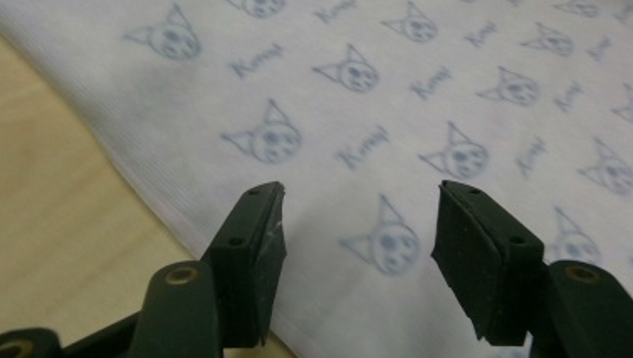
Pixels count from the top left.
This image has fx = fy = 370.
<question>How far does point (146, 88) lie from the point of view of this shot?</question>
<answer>15.2cm.</answer>
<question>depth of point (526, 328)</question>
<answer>7.2cm.</answer>
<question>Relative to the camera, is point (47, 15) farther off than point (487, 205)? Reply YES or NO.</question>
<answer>YES.</answer>
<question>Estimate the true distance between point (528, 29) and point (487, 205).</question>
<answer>18.1cm.</answer>
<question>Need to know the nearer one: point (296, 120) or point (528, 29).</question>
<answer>Point (296, 120).</answer>
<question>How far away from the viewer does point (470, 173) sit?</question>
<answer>16.0cm.</answer>
